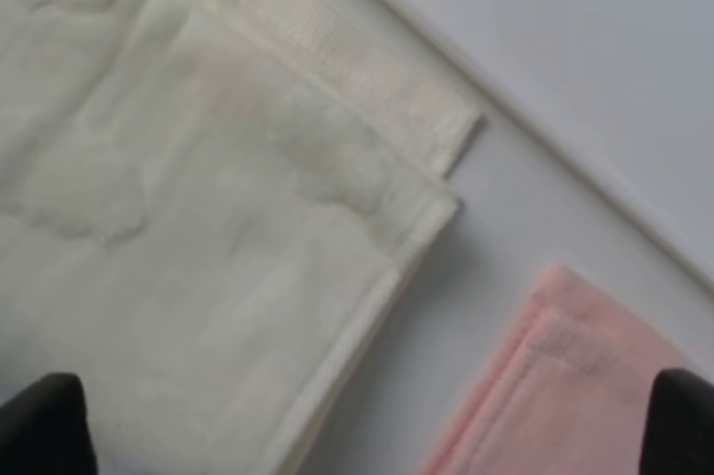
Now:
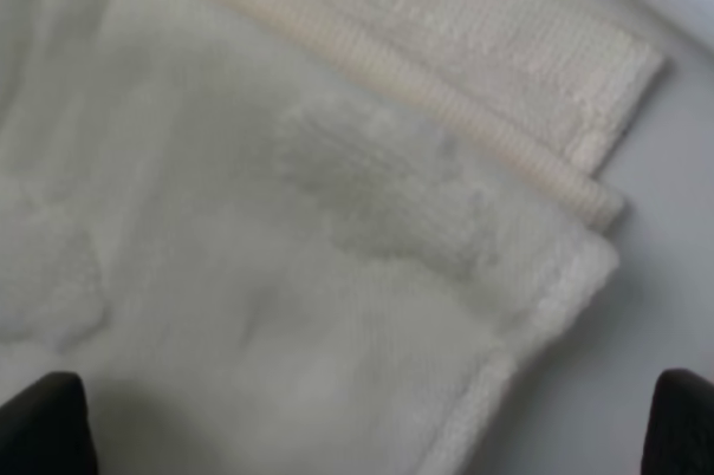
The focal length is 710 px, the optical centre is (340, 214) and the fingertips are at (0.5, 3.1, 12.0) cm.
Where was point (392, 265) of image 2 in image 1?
[329, 207]
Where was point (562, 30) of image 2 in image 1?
[427, 90]
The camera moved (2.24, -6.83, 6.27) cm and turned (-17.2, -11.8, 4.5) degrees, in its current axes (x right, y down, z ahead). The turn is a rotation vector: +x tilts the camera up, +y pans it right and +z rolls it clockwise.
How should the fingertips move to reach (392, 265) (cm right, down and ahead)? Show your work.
Match in image 1: (329, 207)
Lens distortion: small
Without the rotation = (329, 207) rotated by (17.2, 11.8, -4.5) degrees = (472, -21)
Shift in y = -21 - 265 = -286 px
Pixels from centre = -21 - 214 = -235 px
Depth = (focal length * move down - pixels from centre * move ahead) / shift = (710 * (-6.83) - (-235) * 6.27) / (-286) = (-4849.3 - (-1473.45)) / (-286) = -3375.85 / (-286) = 11.8 cm
Right of the camera = (x - centre x) * depth / focal length = (392 - 340) * 11.8 / 710 = 0.9 cm
Down from the camera = (y - centre y) * depth / focal length = (265 - 214) * 11.8 / 710 = 0.8 cm
From the fingertips = (right, down, depth) - fingertips = (0.9, 0.8, 11.8) - (0.5, 3.1, 12.0) = (0.4, -2.3, -0.2) cm
Would closing now pinch that exact spot? no
